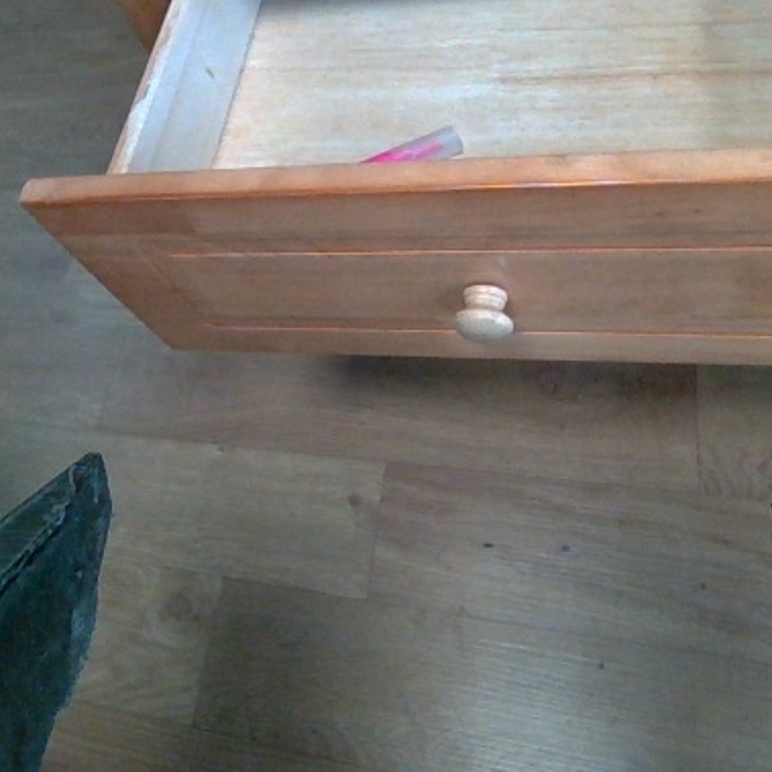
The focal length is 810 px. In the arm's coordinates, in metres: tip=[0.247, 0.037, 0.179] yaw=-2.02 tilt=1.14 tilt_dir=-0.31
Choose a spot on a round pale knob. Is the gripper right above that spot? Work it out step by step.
Round pale knob: pixel (483, 322)
Going straight down, the gripper lands at: (593, 766)
Gap right in the picture ≈ -0.011 m
Gap up in the picture ≈ 0.139 m
Picture right, in the arm's axes = (cos(yaw), sin(yaw)) = (cos(-2.02), sin(-2.02)) = (-0.434, -0.901)
Picture up, in the arm's axes = (-sin(yaw), cos(yaw)) = (0.901, -0.434)
Move = gap right × picture right + gap up × picture up = -0.011 × (-0.434, -0.901) + 0.139 × (0.901, -0.434) = (0.130, -0.050) m
Goal = tip + move = (0.247, 0.037) + (0.130, -0.050) = (0.377, -0.013) m
Distance to move = √(0.130² + (-0.050)²) = 0.139 m
Lined up (within 0.02 m)? 0.139 ≥ 0.02, so no
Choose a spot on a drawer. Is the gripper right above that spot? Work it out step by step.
Drawer: pixel (681, 47)
Going straight down, the gripper lands at: (593, 766)
Gap right in the picture ≈ 0.102 m
Gap up in the picture ≈ 0.304 m
Picture right, in the arm's axes = (cos(yaw), sin(yaw)) = (cos(-2.02), sin(-2.02)) = (-0.434, -0.901)
Picture up, in the arm's axes = (-sin(yaw), cos(yaw)) = (0.901, -0.434)
Move = gap right × picture right + gap up × picture up = 0.102 × (-0.434, -0.901) + 0.304 × (0.901, -0.434) = (0.230, -0.224) m
Goal = tip + move = (0.247, 0.037) + (0.230, -0.224) = (0.477, -0.187) m
Distance to move = √(0.230² + (-0.224)²) = 0.321 m
Lined up (within 0.02 m)? 0.321 ≥ 0.02, so no
